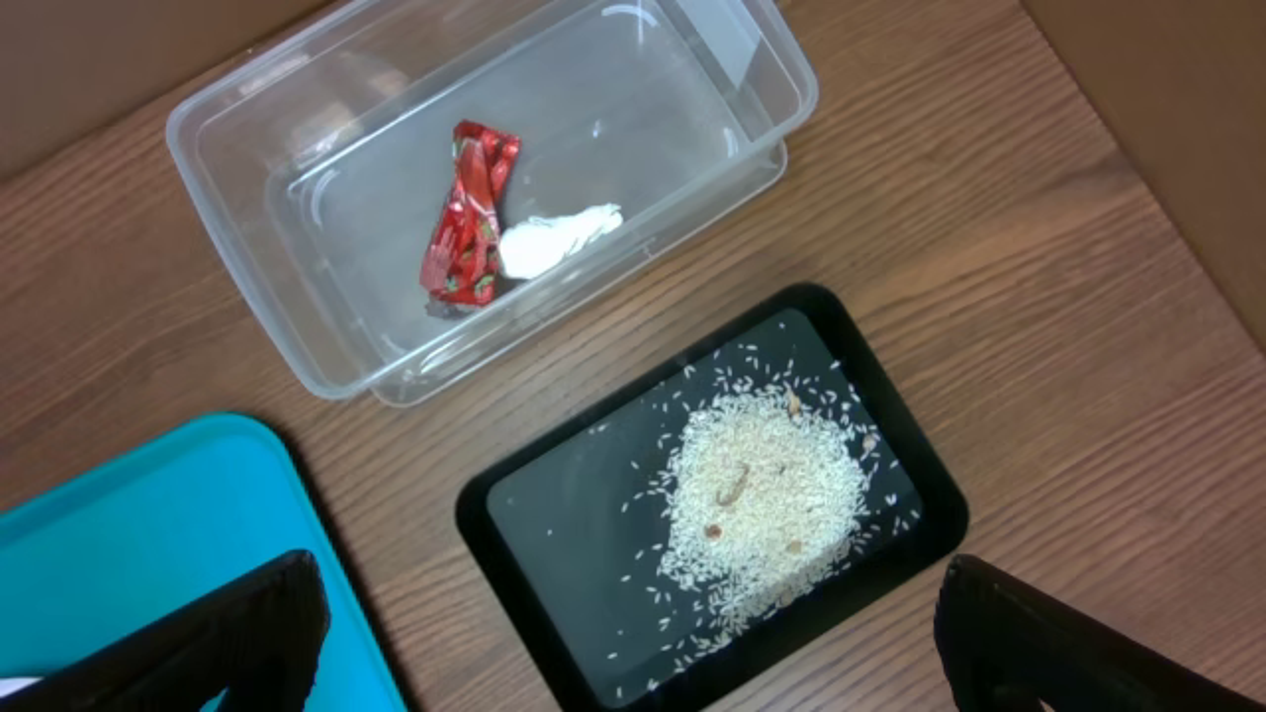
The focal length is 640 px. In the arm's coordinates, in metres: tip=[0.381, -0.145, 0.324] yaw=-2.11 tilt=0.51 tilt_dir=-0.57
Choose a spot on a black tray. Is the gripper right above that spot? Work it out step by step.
Black tray: at (556, 536)
Where the gripper would land: (621, 446)
Gap right in the picture ≈ -0.042 m
Gap up in the picture ≈ -0.059 m
Picture right, in the arm's axes = (cos(yaw), sin(yaw)) = (cos(-2.11), sin(-2.11)) = (-0.513, -0.858)
Picture up, in the arm's axes = (-sin(yaw), cos(yaw)) = (0.858, -0.513)
Move = gap right × picture right + gap up × picture up = -0.042 × (-0.513, -0.858) + (-0.059) × (0.858, -0.513) = (-0.029, 0.066) m
Target = tip + move = (0.381, -0.145) + (-0.029, 0.066) = (0.352, -0.079) m
Distance to move = √((-0.029)² + 0.066²) = 0.072 m
Lined up (within 0.02 m)? 0.072 ≥ 0.02, so no
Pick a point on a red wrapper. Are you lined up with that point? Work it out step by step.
Red wrapper: at (459, 266)
Where the gripper would land: (621, 446)
Gap right in the picture ≈ -0.101 m
Gap up in the picture ≈ 0.113 m
Picture right, in the arm's axes = (cos(yaw), sin(yaw)) = (cos(-2.11), sin(-2.11)) = (-0.513, -0.858)
Picture up, in the arm's axes = (-sin(yaw), cos(yaw)) = (0.858, -0.513)
Move = gap right × picture right + gap up × picture up = -0.101 × (-0.513, -0.858) + 0.113 × (0.858, -0.513) = (0.149, 0.029) m
Target = tip + move = (0.381, -0.145) + (0.149, 0.029) = (0.530, -0.116) m
Distance to move = √(0.149² + 0.029²) = 0.152 m
Lined up (within 0.02 m)? 0.152 ≥ 0.02, so no
